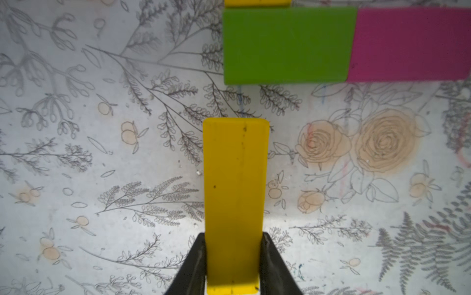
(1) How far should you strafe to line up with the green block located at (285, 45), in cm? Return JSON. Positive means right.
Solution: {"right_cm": 2.3}
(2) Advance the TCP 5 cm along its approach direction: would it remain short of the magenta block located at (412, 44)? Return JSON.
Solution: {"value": false}
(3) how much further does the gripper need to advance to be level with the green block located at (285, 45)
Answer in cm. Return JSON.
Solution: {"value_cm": 2.5}
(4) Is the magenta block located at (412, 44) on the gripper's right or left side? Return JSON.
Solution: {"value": "right"}
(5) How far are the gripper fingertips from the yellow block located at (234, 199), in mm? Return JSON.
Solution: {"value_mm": 33}
